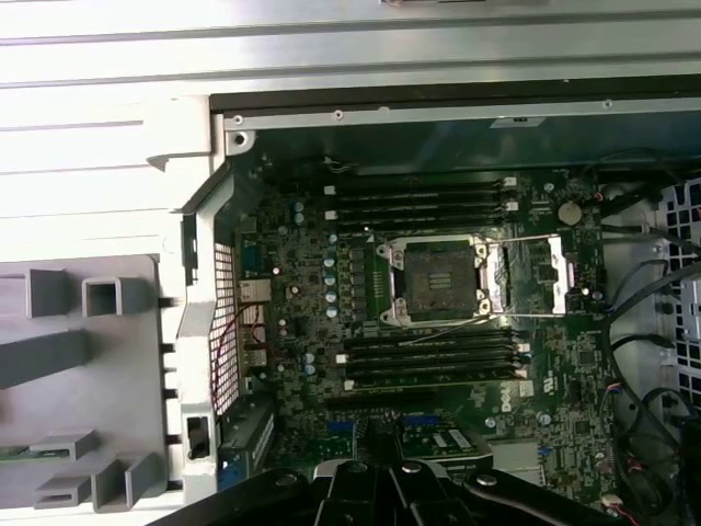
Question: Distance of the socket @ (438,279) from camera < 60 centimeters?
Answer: yep

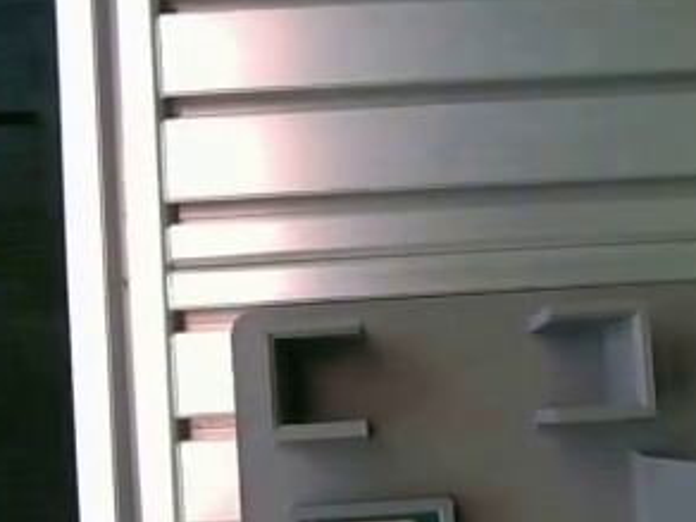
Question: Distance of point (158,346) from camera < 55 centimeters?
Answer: yep

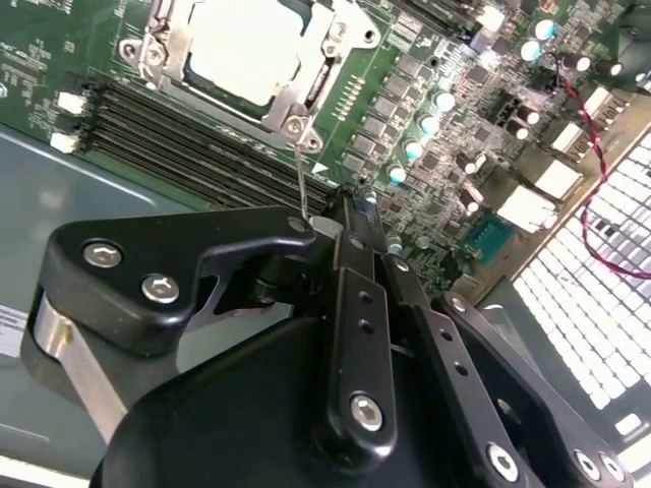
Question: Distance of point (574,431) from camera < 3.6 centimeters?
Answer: nope

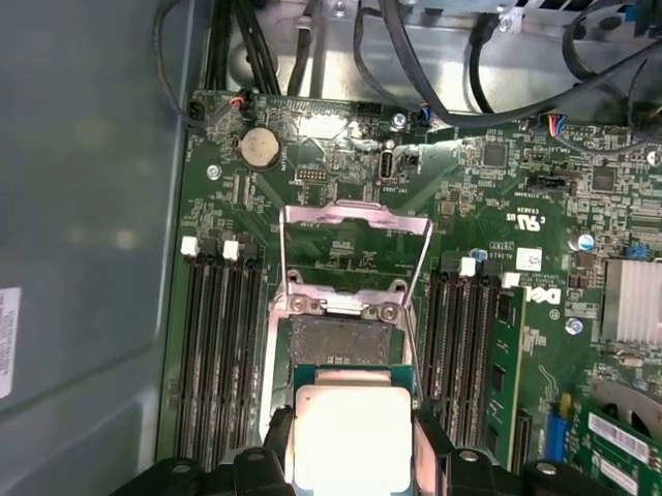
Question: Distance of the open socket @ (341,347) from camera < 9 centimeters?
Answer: nope

